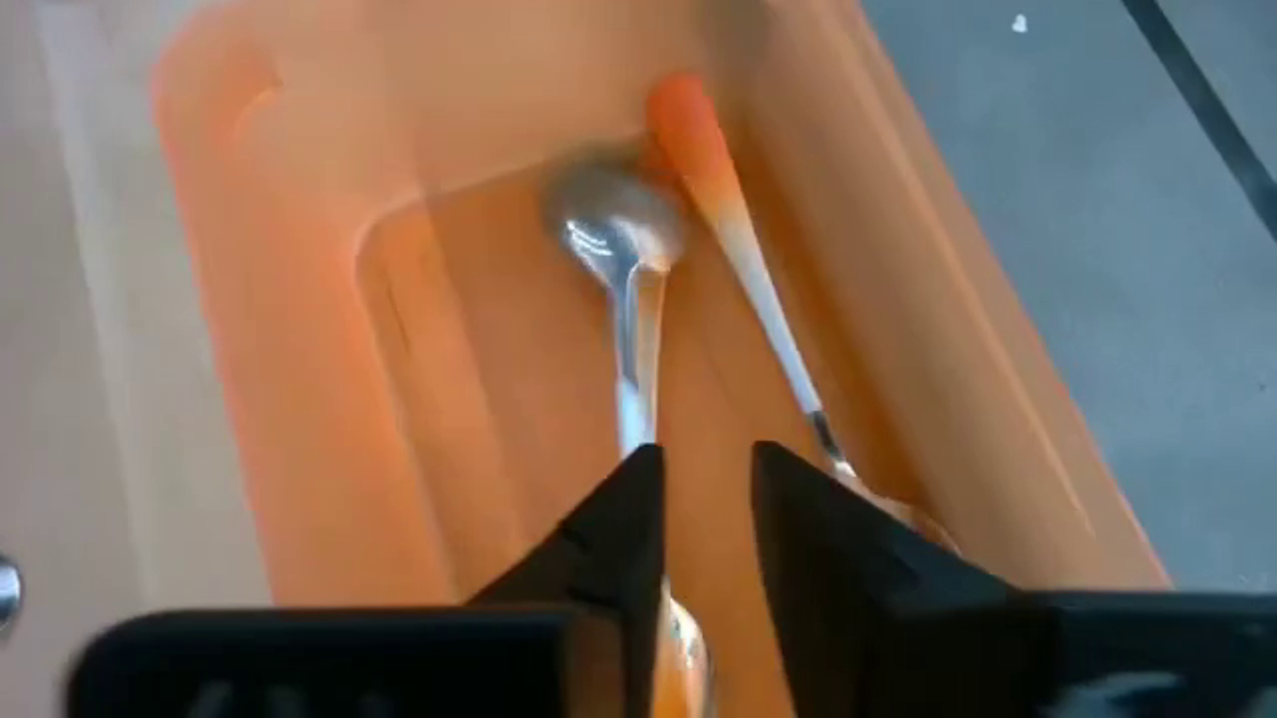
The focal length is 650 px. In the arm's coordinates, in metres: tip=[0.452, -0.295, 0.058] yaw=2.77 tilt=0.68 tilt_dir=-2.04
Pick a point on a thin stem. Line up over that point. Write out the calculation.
Thin stem: at (639, 407)
Spot straight below the gripper: (676, 501)
Gap right in the image ≈ -0.010 m
Gap up in the image ≈ 0.022 m
Image right, in the arm's axes = (cos(yaw), sin(yaw)) = (cos(2.77), sin(2.77)) = (-0.932, 0.363)
Image up, in the arm's axes = (-sin(yaw), cos(yaw)) = (-0.363, -0.932)
Move = gap right × image right + gap up × image up = -0.010 × (-0.932, 0.363) + 0.022 × (-0.363, -0.932) = (0.001, -0.024) m
Goal = tip + move = (0.452, -0.295) + (0.001, -0.024) = (0.453, -0.319) m
Distance to move = √(0.001² + (-0.024)²) = 0.024 m
Lined up to begin with (within 0.02 m)? 0.024 ≥ 0.02, so no
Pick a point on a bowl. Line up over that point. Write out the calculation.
Bowl: at (449, 379)
Spot straight below the gripper: (676, 501)
Gap right in the image ≈ -0.059 m
Gap up in the image ≈ 0.030 m
Image right, in the arm's axes = (cos(yaw), sin(yaw)) = (cos(2.77), sin(2.77)) = (-0.932, 0.363)
Image up, in the arm's axes = (-sin(yaw), cos(yaw)) = (-0.363, -0.932)
Move = gap right × image right + gap up × image up = -0.059 × (-0.932, 0.363) + 0.030 × (-0.363, -0.932) = (0.044, -0.049) m
Goal = tip + move = (0.452, -0.295) + (0.044, -0.049) = (0.496, -0.344) m
Distance to move = √(0.044² + (-0.049)²) = 0.066 m
Lined up to begin with (within 0.02 m)? 0.066 ≥ 0.02, so no
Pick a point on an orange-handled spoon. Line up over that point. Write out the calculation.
Orange-handled spoon: at (693, 140)
Spot straight below the gripper: (676, 501)
Gap right in the image ≈ 0.002 m
Gap up in the image ≈ 0.091 m
Image right, in the arm's axes = (cos(yaw), sin(yaw)) = (cos(2.77), sin(2.77)) = (-0.932, 0.363)
Image up, in the arm's axes = (-sin(yaw), cos(yaw)) = (-0.363, -0.932)
Move = gap right × image right + gap up × image up = 0.002 × (-0.932, 0.363) + 0.091 × (-0.363, -0.932) = (-0.035, -0.084) m
Goal = tip + move = (0.452, -0.295) + (-0.035, -0.084) = (0.417, -0.379) m
Distance to move = √((-0.035)² + (-0.084)²) = 0.091 m
Lined up to begin with (within 0.02 m)? 0.091 ≥ 0.02, so no
